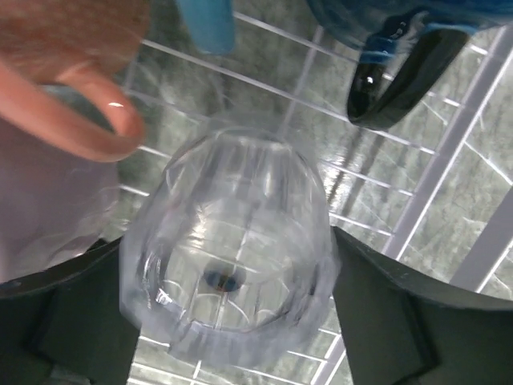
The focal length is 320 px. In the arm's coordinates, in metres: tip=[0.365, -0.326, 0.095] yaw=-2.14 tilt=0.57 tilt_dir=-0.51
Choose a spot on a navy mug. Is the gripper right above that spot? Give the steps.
Navy mug: pixel (431, 30)
Where the gripper would land: (243, 231)
Offset right in the image ~ 0.056 m
Offset up in the image ~ 0.081 m
Image right, in the arm's axes = (cos(yaw), sin(yaw)) = (cos(-2.14), sin(-2.14)) = (-0.539, -0.842)
Image up, in the arm's axes = (-sin(yaw), cos(yaw)) = (0.842, -0.539)
Move = offset right * image right + offset up * image up = 0.056 * (-0.539, -0.842) + 0.081 * (0.842, -0.539) = (0.038, -0.091) m
Target = tip + move = (0.365, -0.326) + (0.038, -0.091) = (0.403, -0.417) m
Distance to move = sqrt(0.038**2 + (-0.091)**2) = 0.099 m
Lined up (within 0.02 m)? 0.099 >= 0.02, so no
